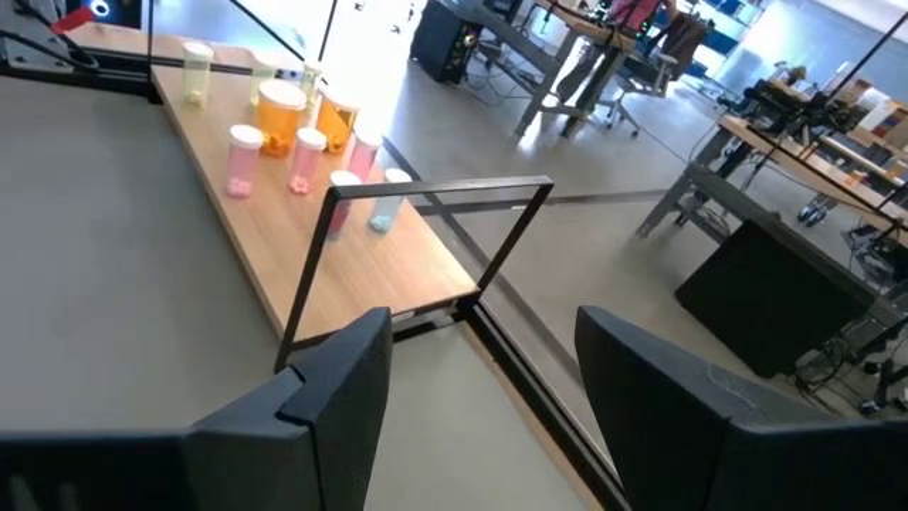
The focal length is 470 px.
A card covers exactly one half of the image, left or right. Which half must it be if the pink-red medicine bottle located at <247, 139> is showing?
Right
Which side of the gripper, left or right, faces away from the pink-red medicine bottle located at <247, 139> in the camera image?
Right
